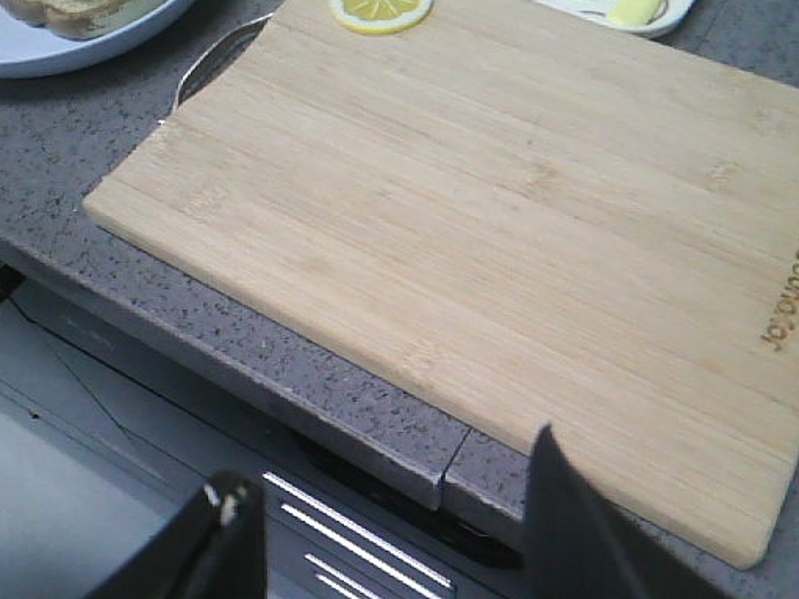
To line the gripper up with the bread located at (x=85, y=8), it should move 17 cm to the left and 8 cm up.
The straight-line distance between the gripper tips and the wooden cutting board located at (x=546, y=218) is 26 cm.
